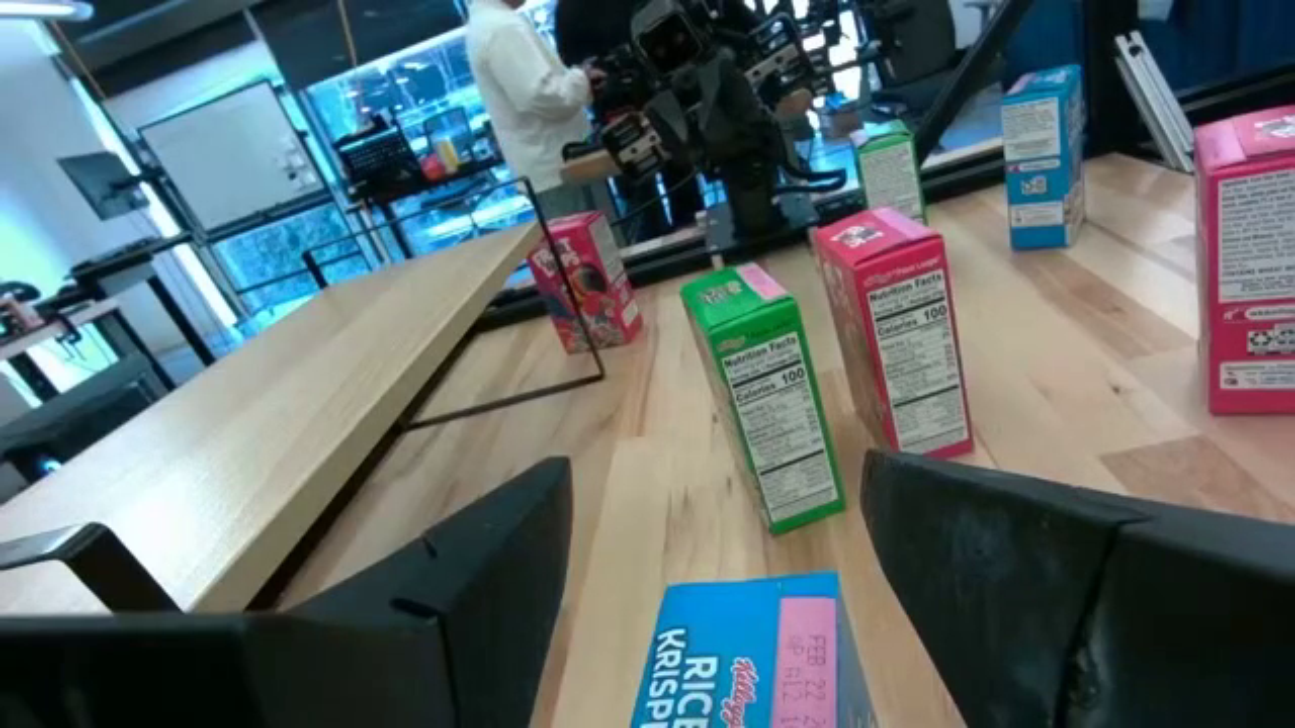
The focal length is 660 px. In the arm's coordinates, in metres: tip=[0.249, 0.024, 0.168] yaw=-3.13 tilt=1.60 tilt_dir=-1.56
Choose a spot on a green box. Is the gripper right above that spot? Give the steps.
Green box: pixel (743, 314)
Where the gripper would land: (786, 708)
Error right in the image ≈ 0.023 m, after correcting for the viewing angle (in raw pixels, the point is left of the landing spot)
Error up in the image ≈ 0.193 m
Image right, in the arm's axes = (cos(yaw), sin(yaw)) = (cos(-3.13), sin(-3.13)) = (-1.000, -0.012)
Image up, in the arm's axes = (-sin(yaw), cos(yaw)) = (0.012, -1.000)
Move = error right × image right + error up × image up = 0.023 × (-1.000, -0.012) + 0.193 × (0.012, -1.000) = (-0.021, -0.193) m
New position = tip + move = (0.249, 0.024) + (-0.021, -0.193) = (0.228, -0.169) m
Distance to move = √((-0.021)² + (-0.193)²) = 0.194 m
Lined up (within 0.02 m)? 0.194 ≥ 0.02, so no
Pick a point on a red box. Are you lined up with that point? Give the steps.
Red box: pixel (883, 263)
Where the gripper would land: (786, 708)
Error right in the image ≈ 0.091 m
Error up in the image ≈ 0.205 m
Image right, in the arm's axes = (cos(yaw), sin(yaw)) = (cos(-3.13), sin(-3.13)) = (-1.000, -0.012)
Image up, in the arm's axes = (-sin(yaw), cos(yaw)) = (0.012, -1.000)
Move = error right × image right + error up × image up = 0.091 × (-1.000, -0.012) + 0.205 × (0.012, -1.000) = (-0.089, -0.206) m
New position = tip + move = (0.249, 0.024) + (-0.089, -0.206) = (0.160, -0.182) m
Distance to move = √((-0.089)² + (-0.206)²) = 0.224 m
Lined up (within 0.02 m)? 0.224 ≥ 0.02, so no
